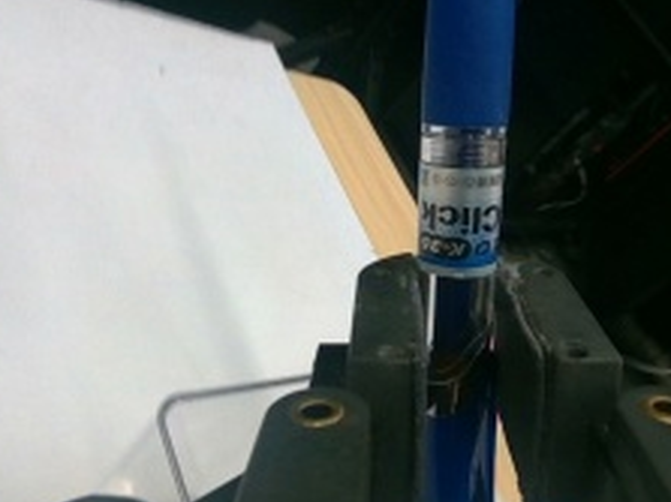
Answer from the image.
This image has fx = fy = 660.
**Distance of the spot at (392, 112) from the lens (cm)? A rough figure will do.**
It's roughly 155cm from the lens.

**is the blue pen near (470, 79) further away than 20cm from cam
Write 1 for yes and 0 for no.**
0

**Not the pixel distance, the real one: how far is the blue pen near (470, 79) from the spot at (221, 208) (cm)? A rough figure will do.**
About 30cm.

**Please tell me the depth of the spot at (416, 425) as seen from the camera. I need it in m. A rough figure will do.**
Maybe 0.08m.

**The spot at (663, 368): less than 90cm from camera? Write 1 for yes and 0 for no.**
0

